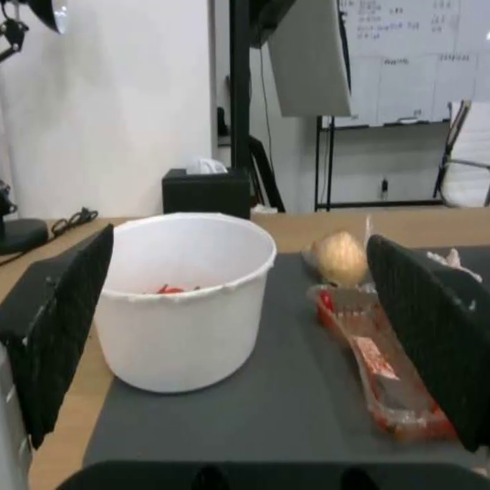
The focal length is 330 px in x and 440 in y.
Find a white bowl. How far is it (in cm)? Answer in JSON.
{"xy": [165, 342], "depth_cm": 30.8}
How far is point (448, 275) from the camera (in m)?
0.088
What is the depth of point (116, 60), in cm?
81.3
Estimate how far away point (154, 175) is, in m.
0.872
